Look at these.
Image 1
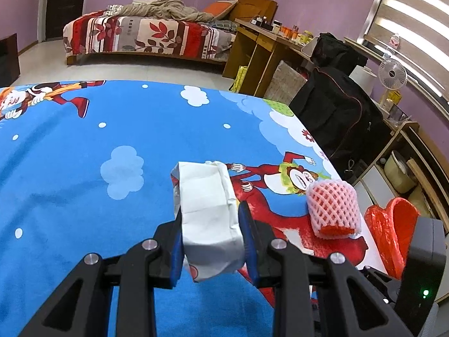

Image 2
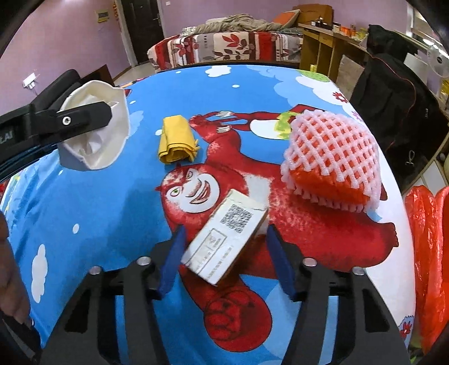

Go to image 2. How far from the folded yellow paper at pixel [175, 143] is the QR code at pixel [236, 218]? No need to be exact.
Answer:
The distance is about 4 in.
